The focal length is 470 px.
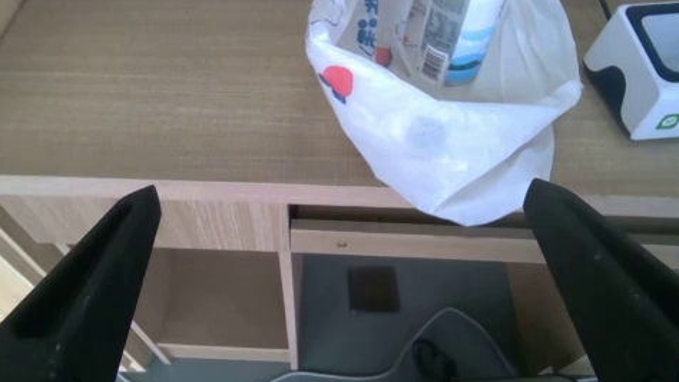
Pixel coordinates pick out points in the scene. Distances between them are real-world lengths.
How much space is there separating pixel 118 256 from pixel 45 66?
1.484 feet

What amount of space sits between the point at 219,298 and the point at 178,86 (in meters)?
0.577

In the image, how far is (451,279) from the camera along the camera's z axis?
1096mm

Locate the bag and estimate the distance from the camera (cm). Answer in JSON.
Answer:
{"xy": [454, 139], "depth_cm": 33.7}

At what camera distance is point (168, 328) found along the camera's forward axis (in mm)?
871

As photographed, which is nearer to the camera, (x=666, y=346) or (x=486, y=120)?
(x=666, y=346)

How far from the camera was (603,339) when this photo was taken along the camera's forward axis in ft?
0.321

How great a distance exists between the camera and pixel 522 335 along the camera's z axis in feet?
3.307

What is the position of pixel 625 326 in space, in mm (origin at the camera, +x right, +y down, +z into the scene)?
(53, 25, 91)

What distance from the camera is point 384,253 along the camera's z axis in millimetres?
508

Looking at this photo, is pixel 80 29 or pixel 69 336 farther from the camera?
pixel 80 29

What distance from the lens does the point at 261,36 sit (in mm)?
496

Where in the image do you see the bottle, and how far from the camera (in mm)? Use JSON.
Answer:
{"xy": [456, 10], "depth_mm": 356}

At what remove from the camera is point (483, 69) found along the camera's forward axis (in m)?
0.471

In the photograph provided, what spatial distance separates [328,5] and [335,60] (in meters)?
0.065

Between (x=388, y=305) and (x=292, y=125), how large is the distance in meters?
0.714

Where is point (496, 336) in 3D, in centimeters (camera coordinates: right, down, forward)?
(33.1, 31.3, 102.2)

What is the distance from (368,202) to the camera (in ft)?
1.301

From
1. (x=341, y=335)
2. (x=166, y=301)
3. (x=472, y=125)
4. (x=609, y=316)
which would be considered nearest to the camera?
(x=609, y=316)
